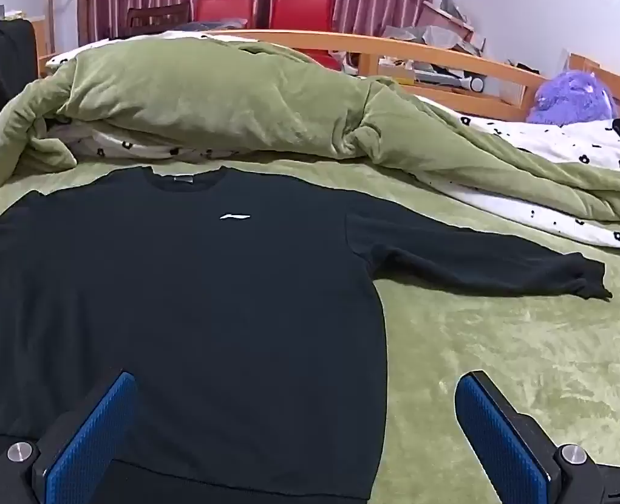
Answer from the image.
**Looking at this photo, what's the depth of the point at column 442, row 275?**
~475 mm.

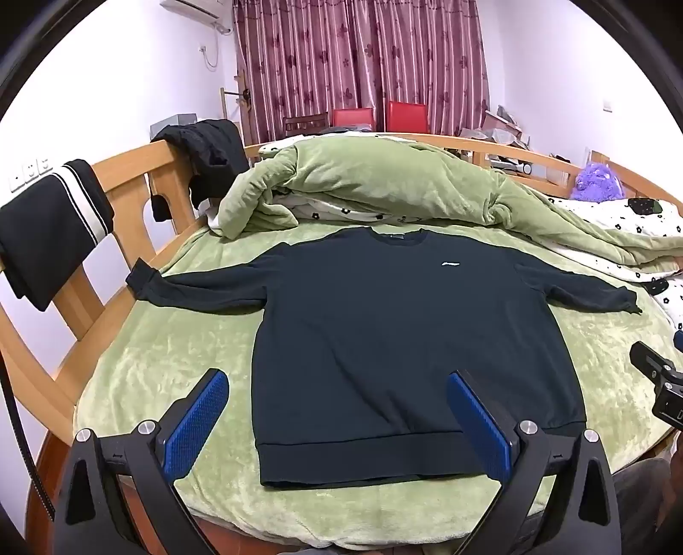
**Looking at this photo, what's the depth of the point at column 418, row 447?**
~264 mm.

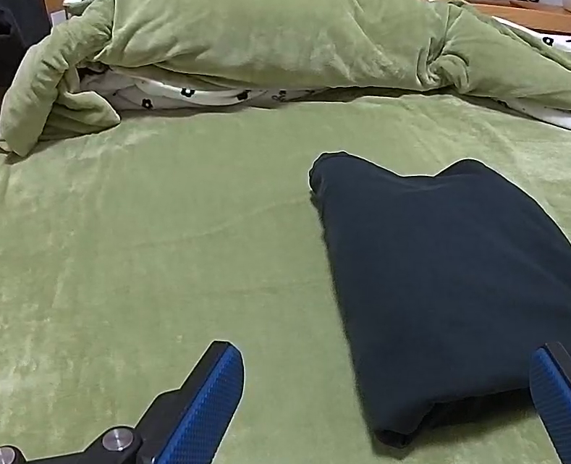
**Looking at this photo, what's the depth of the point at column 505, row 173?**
~601 mm.

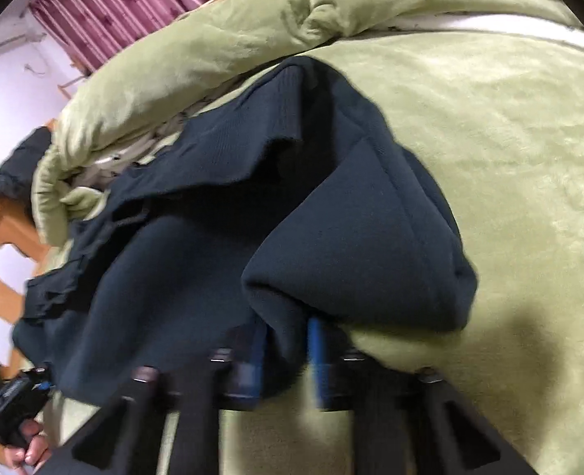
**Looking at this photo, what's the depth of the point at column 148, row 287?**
~138 mm.

